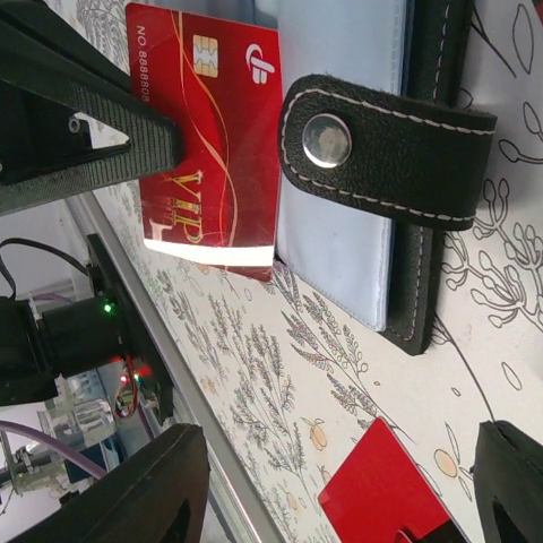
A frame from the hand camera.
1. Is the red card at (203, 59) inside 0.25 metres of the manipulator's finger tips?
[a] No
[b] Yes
[b]
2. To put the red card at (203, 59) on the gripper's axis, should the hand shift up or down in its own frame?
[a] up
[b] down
[a]
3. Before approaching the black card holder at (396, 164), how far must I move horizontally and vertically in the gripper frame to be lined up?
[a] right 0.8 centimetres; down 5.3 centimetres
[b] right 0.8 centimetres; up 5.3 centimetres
[b]
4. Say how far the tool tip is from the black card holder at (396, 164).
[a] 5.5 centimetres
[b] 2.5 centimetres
[a]
